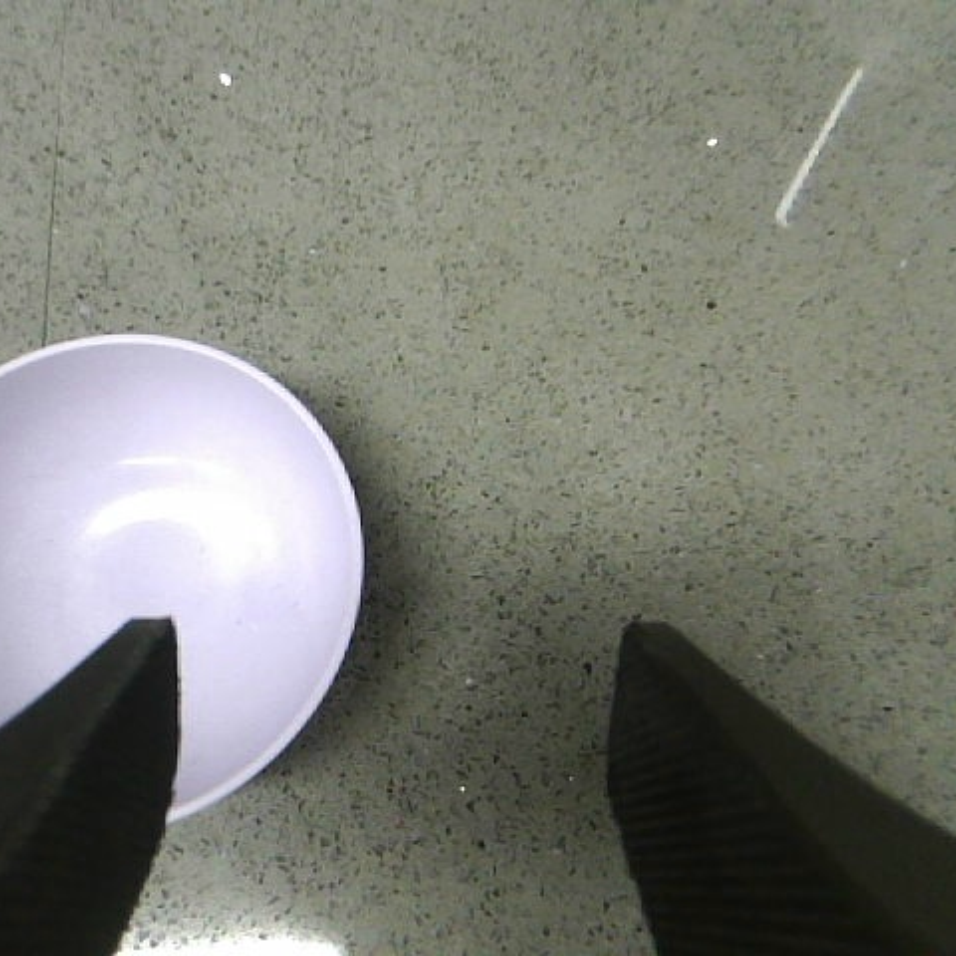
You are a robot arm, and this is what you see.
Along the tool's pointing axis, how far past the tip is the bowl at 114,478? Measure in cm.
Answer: Around 18.1 cm forward.
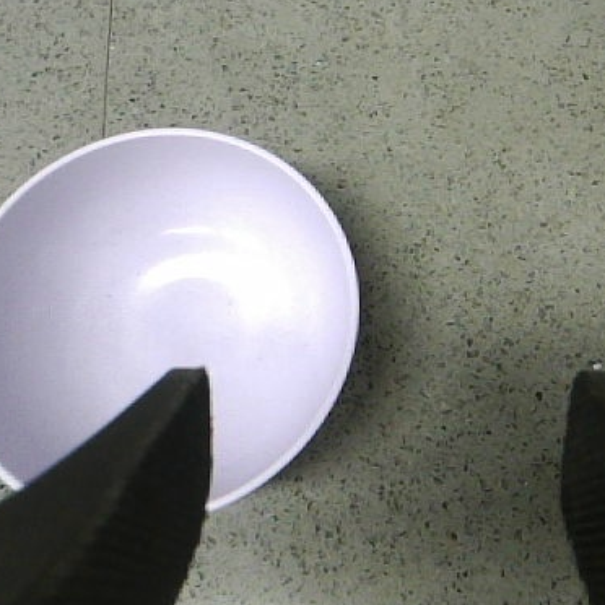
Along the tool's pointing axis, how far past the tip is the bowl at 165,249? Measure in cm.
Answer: Around 18.8 cm forward.
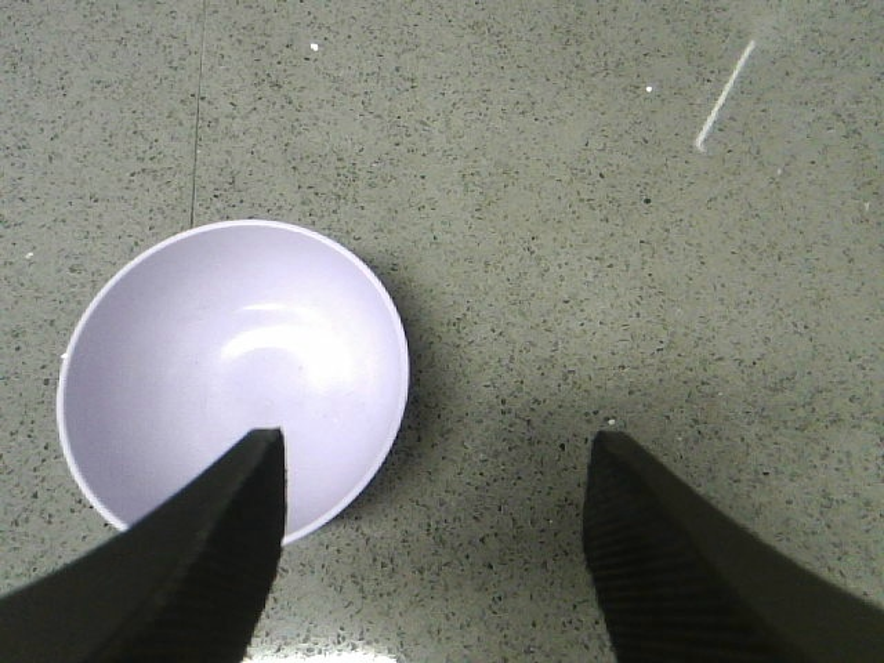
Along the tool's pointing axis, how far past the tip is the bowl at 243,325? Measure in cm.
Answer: Around 18.8 cm forward.
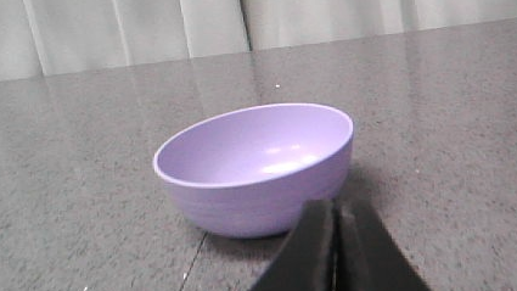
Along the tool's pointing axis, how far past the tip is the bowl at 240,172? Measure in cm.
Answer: Around 29.6 cm forward.
